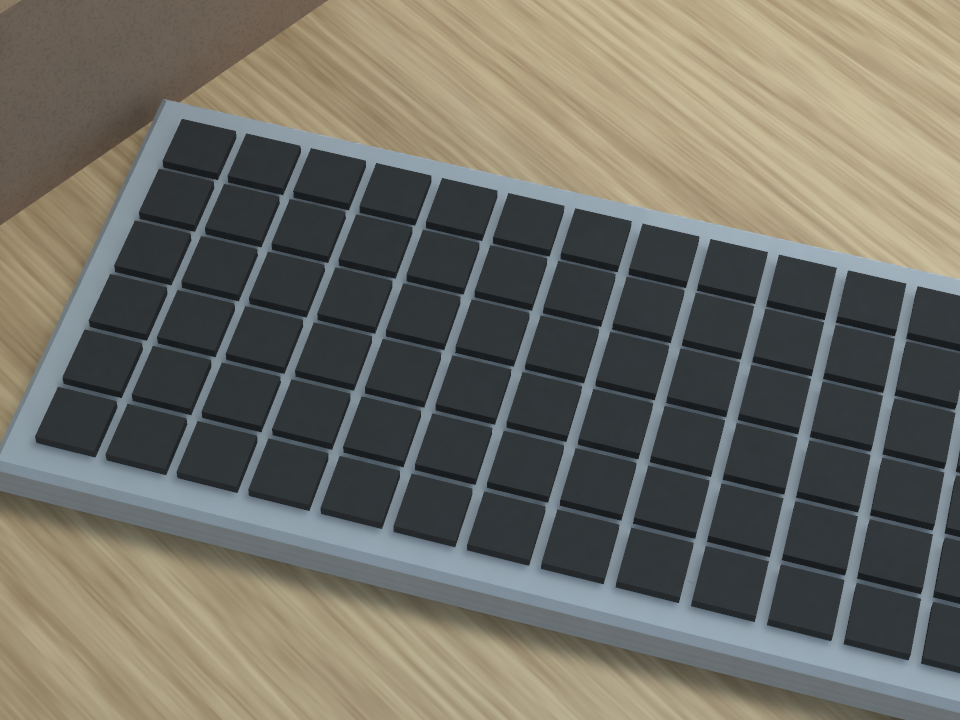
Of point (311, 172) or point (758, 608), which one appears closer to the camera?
point (758, 608)

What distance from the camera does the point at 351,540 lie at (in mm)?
571

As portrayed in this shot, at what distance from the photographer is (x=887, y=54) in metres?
0.688

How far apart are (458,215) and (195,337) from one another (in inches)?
3.18

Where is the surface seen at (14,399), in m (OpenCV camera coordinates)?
(-0.124, 0.010, 0.610)

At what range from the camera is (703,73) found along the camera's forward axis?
2.238 ft

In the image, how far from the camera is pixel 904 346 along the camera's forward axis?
609 millimetres

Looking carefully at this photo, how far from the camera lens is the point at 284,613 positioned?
0.575 metres

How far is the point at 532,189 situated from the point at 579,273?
34 millimetres

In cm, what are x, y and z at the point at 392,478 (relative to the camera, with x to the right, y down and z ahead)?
(-2.2, 3.0, 57.8)

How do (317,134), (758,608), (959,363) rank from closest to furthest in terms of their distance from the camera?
(758,608) < (959,363) < (317,134)

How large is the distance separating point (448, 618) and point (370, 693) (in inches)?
1.12

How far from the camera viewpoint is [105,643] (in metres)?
0.569

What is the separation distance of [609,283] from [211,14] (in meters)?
0.142

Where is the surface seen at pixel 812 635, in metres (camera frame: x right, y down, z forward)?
(0.081, 0.067, 0.558)

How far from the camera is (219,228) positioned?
0.623m

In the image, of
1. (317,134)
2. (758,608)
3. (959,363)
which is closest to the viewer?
(758,608)

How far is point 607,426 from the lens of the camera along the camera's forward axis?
0.589 m

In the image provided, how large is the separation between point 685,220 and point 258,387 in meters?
0.129

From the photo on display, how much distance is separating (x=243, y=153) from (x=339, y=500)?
4.59 inches

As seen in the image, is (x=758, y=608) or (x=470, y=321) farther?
(x=470, y=321)

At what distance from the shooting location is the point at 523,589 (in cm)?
56.4
